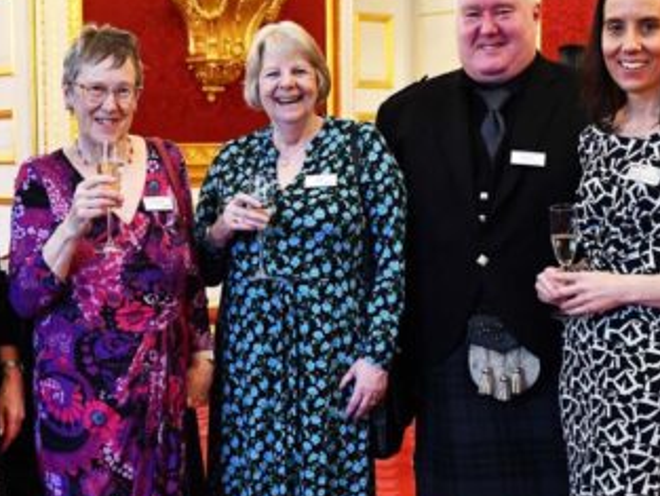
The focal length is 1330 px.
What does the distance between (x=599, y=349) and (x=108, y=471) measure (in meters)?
1.13

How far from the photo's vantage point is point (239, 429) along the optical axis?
3125 mm

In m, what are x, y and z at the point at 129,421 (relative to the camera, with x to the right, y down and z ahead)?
(-0.45, 0.39, 3.00)

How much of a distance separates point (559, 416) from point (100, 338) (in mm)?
1030

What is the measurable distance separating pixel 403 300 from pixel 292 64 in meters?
0.59

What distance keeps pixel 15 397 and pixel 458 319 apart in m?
1.01

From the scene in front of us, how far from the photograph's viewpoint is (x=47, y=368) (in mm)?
2981

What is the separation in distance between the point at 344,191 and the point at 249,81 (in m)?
0.37

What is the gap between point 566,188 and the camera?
2.98 m

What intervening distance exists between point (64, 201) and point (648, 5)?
51.3 inches

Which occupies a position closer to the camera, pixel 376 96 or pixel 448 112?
pixel 448 112

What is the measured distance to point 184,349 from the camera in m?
3.12

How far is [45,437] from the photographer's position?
118 inches

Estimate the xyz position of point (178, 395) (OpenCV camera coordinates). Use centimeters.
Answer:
(-35, 35, 310)

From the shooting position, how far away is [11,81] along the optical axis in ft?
25.5

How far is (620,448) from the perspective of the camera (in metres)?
2.63

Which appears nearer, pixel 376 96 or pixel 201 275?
pixel 201 275

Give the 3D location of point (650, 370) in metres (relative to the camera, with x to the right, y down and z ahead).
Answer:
(0.61, 0.23, 2.62)

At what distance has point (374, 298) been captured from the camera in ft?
9.94

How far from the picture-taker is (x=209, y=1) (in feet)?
26.3

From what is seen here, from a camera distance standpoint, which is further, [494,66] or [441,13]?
[441,13]
